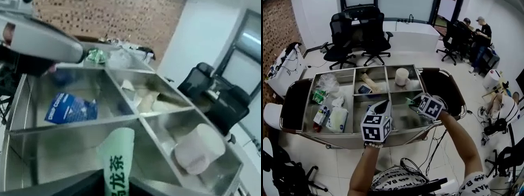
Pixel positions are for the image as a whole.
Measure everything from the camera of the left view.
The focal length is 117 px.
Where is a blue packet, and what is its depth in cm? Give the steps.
Position in the image: (70, 107)
Opposite edges: (48, 108), (97, 108)
Size in the image = 97 - 48 = 49 px
True size ≈ 12.3 cm
Distance from the camera = focal length × true size / size in the image = 117 × 12.3 / 49 = 29.4 cm
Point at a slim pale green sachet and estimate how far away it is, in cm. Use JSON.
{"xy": [116, 186], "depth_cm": 9.1}
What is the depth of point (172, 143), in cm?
30.2
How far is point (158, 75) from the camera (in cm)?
43.8
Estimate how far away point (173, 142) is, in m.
0.306
